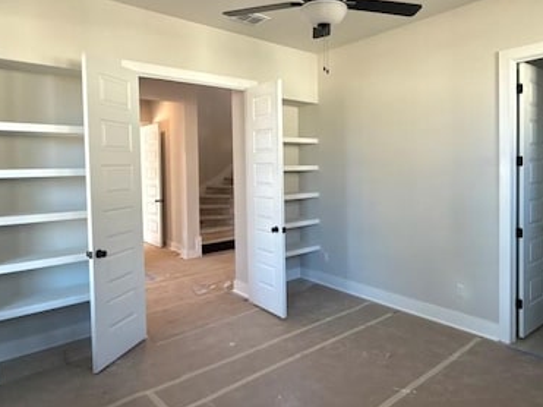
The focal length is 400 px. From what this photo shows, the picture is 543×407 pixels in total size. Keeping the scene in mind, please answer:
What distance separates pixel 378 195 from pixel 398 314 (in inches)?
48.9

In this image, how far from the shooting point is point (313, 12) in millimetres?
2124

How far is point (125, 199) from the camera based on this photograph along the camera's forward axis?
3.45 metres

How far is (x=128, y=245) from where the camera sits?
11.6ft

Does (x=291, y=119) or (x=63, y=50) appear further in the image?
(x=291, y=119)

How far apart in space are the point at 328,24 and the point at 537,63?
2.56m

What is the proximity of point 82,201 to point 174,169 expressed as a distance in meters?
3.53

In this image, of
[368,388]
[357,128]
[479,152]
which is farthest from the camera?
[357,128]

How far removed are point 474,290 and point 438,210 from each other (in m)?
0.79

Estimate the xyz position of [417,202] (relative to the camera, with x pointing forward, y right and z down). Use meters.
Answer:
(3.87, 1.48, -0.02)

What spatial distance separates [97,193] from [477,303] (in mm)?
3259

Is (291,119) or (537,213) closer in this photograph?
(537,213)

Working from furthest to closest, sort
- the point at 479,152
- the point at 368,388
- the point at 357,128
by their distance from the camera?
the point at 357,128, the point at 479,152, the point at 368,388

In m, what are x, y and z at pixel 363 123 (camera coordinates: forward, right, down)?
(4.38, 1.06, -0.91)

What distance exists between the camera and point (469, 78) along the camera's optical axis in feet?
10.8

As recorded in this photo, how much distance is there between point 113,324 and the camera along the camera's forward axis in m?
3.37

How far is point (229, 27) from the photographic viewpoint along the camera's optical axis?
4.06 metres

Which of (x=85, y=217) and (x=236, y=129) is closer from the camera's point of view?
(x=85, y=217)

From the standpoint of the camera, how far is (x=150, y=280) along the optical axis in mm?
5721

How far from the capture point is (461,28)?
3311mm

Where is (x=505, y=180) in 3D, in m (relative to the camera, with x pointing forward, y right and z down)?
(3.12, 1.96, -0.19)

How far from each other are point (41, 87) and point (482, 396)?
159 inches

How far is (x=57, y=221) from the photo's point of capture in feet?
11.9
